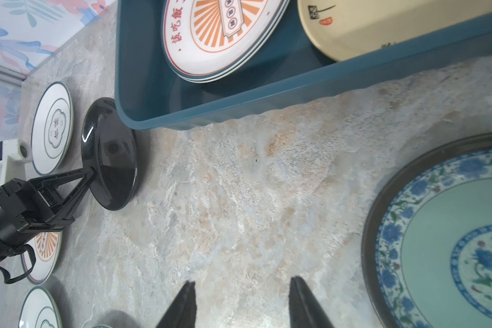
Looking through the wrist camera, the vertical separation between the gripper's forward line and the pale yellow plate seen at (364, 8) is 115 mm up.
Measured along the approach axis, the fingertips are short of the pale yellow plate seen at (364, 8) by 155 mm.
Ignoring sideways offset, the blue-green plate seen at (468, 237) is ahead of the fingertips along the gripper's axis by 49 mm.
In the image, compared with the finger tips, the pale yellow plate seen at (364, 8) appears higher.
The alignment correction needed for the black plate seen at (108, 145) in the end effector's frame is 197 mm to the left and 34 mm down.
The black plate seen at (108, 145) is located 317 mm from the end effector's fingertips.
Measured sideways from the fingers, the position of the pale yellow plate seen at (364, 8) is 99 mm to the right.
